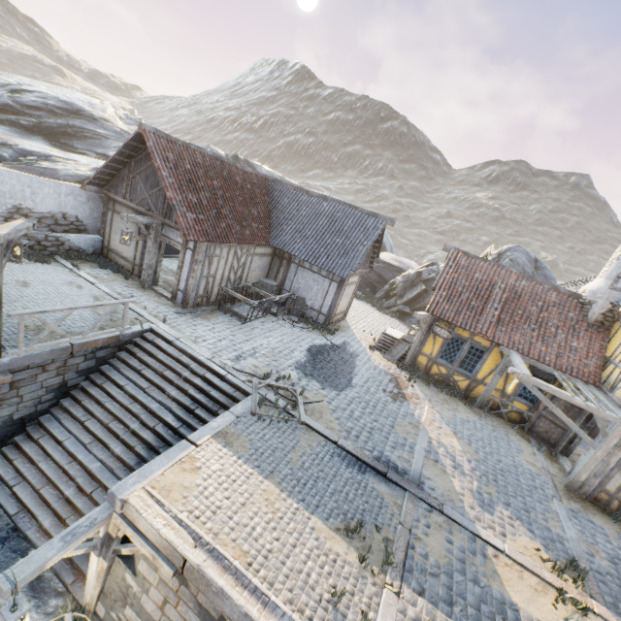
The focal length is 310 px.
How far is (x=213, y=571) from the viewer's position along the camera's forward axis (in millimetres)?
4730

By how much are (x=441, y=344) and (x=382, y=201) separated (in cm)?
6936

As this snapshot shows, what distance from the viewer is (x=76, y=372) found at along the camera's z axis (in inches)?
351

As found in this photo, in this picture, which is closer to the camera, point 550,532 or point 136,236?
point 550,532

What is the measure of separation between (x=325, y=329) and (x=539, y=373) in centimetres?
920

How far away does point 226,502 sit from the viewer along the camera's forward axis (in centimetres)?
588

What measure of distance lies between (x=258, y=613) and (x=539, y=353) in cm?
1269

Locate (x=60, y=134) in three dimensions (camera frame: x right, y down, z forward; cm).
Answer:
(-1735, -1223, 2156)

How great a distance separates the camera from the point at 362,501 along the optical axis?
6.95m

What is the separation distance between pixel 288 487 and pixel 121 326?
6.89 m

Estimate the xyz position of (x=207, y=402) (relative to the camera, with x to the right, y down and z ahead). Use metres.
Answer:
(-2.96, 2.63, 8.91)

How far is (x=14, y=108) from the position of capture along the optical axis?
20094 millimetres

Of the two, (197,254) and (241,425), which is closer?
(241,425)

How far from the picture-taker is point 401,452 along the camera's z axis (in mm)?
8906

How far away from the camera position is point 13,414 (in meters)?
7.90

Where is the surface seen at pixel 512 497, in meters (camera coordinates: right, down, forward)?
(5.72, 5.28, 8.77)

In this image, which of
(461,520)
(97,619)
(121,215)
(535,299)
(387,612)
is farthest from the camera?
(535,299)

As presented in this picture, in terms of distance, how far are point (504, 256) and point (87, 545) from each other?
23.5 m

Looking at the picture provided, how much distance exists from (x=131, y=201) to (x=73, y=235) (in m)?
3.18

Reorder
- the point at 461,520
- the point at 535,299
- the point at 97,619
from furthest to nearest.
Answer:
the point at 535,299
the point at 461,520
the point at 97,619

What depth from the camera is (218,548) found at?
5.02 m

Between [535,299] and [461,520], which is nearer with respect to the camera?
[461,520]

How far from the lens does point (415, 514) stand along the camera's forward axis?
278 inches
